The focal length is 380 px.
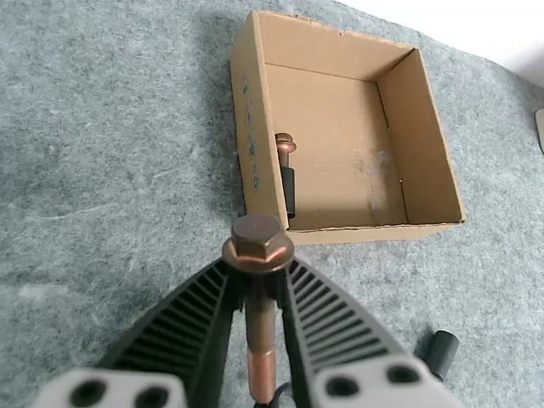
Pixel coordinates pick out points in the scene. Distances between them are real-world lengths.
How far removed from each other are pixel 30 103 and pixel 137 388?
217 millimetres

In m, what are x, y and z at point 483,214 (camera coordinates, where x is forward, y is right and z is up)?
(0.372, 0.203, -0.012)

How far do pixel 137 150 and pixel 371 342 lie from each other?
0.206m

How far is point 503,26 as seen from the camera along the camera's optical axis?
408 millimetres

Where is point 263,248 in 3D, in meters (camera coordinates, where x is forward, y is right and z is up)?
(0.106, -0.003, -0.013)

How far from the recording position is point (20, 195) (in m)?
0.211

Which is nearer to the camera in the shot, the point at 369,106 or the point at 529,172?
the point at 369,106

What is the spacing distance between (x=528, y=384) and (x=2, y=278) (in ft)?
1.309

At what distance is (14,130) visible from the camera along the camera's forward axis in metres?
0.220

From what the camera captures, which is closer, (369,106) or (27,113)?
(27,113)

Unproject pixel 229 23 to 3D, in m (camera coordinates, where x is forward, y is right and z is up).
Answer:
(0.311, -0.035, 0.144)

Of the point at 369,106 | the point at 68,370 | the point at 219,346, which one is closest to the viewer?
the point at 219,346

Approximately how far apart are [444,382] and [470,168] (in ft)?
0.673

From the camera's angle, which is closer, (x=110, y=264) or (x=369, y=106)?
(x=110, y=264)

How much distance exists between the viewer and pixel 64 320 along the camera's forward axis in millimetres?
202

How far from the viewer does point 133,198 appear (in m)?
0.236

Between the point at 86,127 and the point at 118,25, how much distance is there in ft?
0.272

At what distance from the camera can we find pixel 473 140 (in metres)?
0.402

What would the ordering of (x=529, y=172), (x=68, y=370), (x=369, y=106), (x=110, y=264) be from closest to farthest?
(x=68, y=370), (x=110, y=264), (x=369, y=106), (x=529, y=172)

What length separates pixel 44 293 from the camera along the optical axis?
201 millimetres

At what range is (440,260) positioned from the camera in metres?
0.330

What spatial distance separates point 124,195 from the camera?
0.769ft

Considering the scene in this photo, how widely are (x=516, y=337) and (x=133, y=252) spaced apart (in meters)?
0.330
